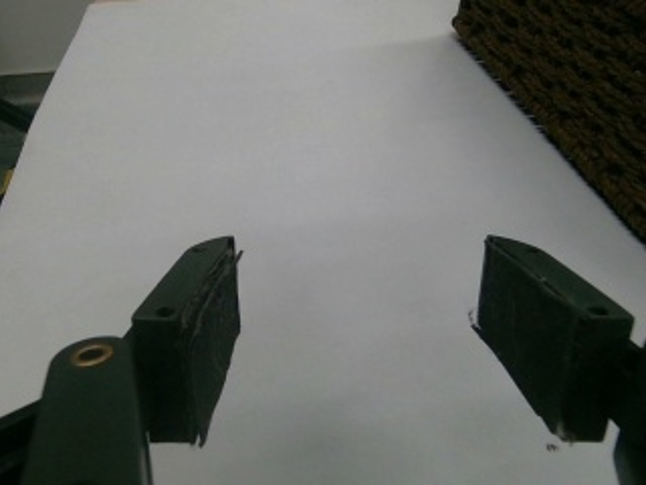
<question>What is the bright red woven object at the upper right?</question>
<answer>It's brown, not bright red.</answer>
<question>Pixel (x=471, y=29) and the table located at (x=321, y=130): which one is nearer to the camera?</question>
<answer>the table located at (x=321, y=130)</answer>
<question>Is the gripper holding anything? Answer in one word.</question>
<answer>No</answer>
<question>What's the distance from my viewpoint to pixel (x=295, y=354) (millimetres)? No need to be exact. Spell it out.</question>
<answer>one hundred fifty-three millimetres</answer>
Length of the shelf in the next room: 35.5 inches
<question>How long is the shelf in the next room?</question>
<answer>The shelf in the next room is 35.5 inches long.</answer>
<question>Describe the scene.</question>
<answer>Two dark gripper fingers stand open over a plain white surface, with nothing held between them. A brown, woven-looking object is partly visible at the upper right. Part of the background shows past the edge of the surface at the upper left.</answer>
